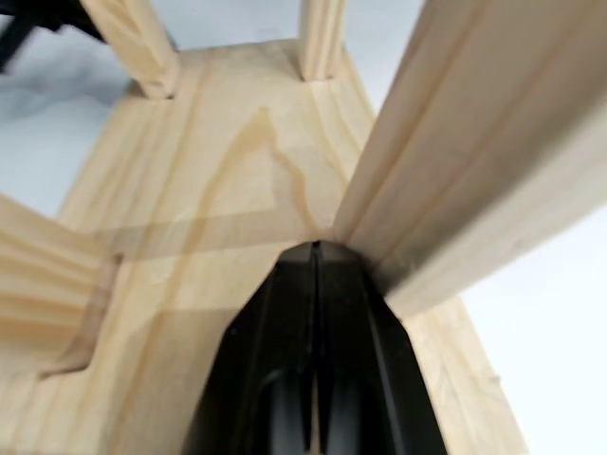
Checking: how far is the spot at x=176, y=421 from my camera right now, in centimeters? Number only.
8.5
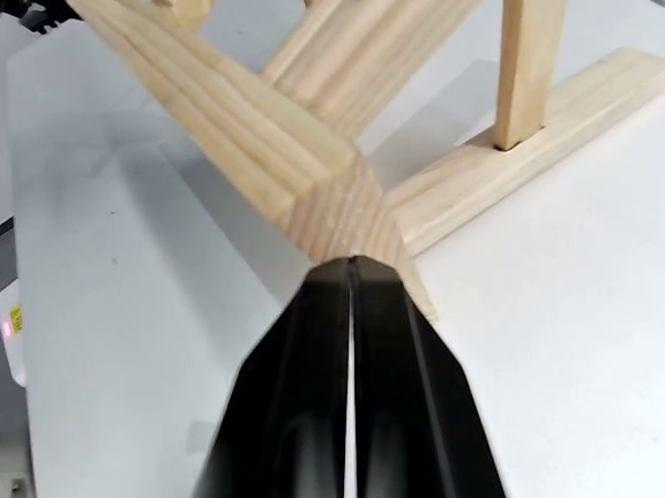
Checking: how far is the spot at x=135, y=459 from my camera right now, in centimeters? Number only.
20.0
